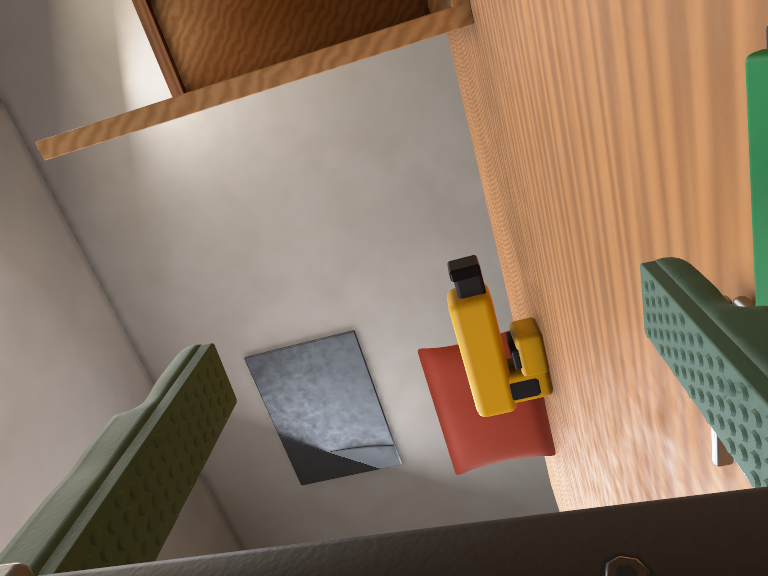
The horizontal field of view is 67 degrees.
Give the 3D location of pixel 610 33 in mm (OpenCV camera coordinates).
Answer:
(129, -145, 329)

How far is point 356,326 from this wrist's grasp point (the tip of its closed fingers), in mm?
2983

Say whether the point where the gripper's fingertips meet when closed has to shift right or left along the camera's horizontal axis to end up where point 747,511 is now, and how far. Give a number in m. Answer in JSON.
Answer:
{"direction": "right", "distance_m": 0.025}

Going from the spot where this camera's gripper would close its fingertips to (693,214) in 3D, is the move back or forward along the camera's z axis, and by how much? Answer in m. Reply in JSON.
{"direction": "forward", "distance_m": 0.127}

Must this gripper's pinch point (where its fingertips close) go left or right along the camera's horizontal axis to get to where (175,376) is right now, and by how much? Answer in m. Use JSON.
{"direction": "left", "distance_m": 0.061}

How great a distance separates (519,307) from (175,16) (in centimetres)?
128.8

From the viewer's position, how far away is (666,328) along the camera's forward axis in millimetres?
128

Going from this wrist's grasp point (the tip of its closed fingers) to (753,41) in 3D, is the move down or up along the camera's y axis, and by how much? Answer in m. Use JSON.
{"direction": "up", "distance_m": 0.096}

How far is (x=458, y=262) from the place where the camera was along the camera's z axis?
111.1 cm

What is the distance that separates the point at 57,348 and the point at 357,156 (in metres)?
1.65

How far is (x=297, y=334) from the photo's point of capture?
3.16m

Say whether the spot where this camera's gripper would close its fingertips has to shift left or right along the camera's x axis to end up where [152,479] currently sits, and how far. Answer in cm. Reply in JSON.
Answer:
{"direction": "left", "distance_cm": 5.7}

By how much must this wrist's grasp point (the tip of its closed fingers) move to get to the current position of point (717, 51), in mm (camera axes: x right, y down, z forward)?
(117, -103, 68)

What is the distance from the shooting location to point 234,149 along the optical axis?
2.76 m

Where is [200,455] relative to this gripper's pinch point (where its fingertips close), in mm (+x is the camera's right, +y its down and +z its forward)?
(-54, 27, -13)

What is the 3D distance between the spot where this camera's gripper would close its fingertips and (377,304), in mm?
2916

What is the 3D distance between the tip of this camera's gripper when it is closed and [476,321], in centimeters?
97.1

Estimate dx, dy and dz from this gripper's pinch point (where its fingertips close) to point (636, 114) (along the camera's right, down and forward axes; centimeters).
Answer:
(13.1, -11.0, 16.9)

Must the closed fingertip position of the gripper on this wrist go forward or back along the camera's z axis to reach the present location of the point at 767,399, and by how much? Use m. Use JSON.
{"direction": "back", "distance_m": 0.064}

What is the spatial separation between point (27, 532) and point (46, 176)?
323.0cm
